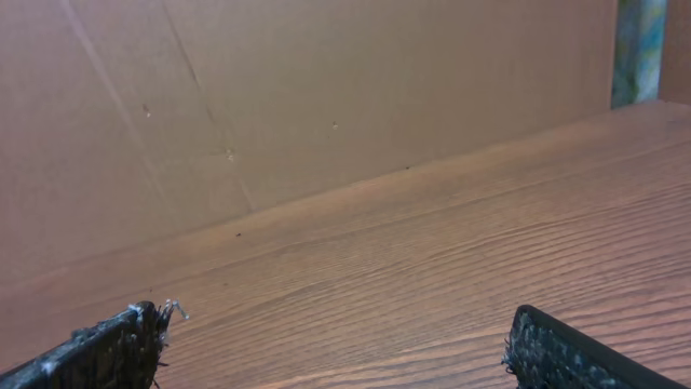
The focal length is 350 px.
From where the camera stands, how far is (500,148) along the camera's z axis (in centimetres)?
59.5

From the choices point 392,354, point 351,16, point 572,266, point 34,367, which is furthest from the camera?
point 351,16

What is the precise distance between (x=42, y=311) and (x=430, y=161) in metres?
0.684

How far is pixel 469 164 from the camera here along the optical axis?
0.574 metres

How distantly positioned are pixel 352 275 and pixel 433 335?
0.420 feet

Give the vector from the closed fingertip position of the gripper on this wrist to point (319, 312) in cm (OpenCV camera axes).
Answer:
(-2.5, 9.2, 27.5)

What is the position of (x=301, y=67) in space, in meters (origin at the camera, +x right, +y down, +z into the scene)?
(-0.066, -0.202, 0.566)

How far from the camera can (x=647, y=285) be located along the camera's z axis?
285 mm

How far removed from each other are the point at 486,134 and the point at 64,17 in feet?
2.299

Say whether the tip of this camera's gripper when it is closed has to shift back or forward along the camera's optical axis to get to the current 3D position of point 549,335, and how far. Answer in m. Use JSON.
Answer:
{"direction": "back", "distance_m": 0.018}

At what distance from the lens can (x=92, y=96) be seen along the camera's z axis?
22.35 inches

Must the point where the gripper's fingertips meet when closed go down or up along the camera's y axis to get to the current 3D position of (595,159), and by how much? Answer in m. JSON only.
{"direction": "up", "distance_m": 0.080}

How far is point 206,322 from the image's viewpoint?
0.407 metres

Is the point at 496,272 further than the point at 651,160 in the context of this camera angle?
No

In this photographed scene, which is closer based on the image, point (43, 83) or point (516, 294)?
point (516, 294)

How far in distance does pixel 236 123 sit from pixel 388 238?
1.083 feet

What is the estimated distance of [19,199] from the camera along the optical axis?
631 mm

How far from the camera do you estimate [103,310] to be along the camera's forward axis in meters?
0.497

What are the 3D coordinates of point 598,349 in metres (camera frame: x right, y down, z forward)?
(0.050, 0.030, 0.067)

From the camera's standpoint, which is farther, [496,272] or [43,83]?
[43,83]

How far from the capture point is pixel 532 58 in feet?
1.891

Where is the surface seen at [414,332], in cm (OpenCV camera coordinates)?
(6.4, 12.5, 31.3)

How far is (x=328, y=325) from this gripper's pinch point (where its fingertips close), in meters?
0.272

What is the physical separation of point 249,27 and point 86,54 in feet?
0.852

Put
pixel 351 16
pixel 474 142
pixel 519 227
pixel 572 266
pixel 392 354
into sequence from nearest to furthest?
pixel 392 354 → pixel 572 266 → pixel 519 227 → pixel 351 16 → pixel 474 142

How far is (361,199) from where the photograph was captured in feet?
1.889

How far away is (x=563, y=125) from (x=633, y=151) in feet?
0.490
